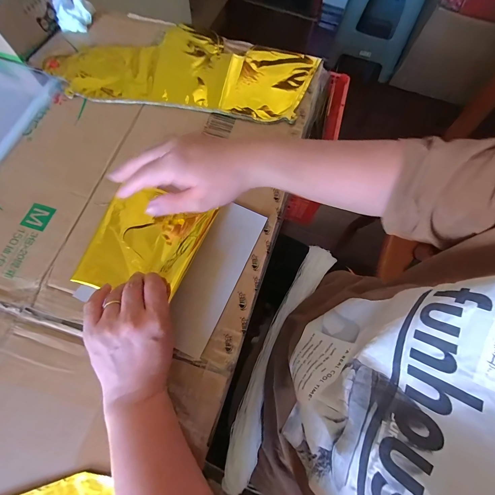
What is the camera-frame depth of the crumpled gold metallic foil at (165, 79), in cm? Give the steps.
Opposite edges: (47, 58), (306, 91)
Physical span across the line of sight ≈ 42.2 cm
Apparent span = √((306 - 47)² + (91 - 58)²) = 261 px
Focal length ≈ 260 px
Distance from the camera = focal length × physical span / apparent span = 260 × 42.2 / 261 = 42.0 cm
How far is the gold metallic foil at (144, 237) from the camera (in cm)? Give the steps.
Opposite edges: (144, 189), (85, 301)
Physical span across the line of sight ≈ 15.4 cm
Apparent span = √((144 - 85)² + (301 - 189)²) = 127 px
Distance from the camera = focal length × physical span / apparent span = 260 × 15.4 / 127 = 31.5 cm
